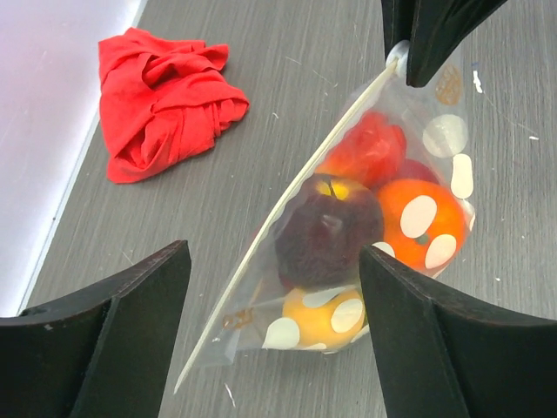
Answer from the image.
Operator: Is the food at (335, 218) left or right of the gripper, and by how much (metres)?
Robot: right by 0.035
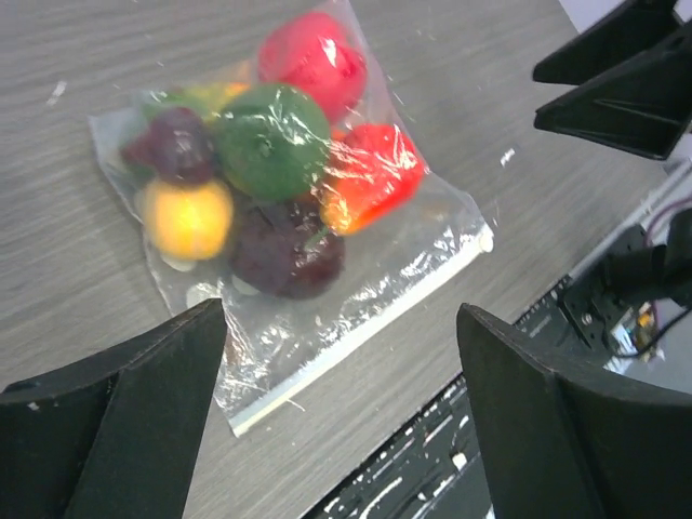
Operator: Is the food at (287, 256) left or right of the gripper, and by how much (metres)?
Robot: left by 0.039
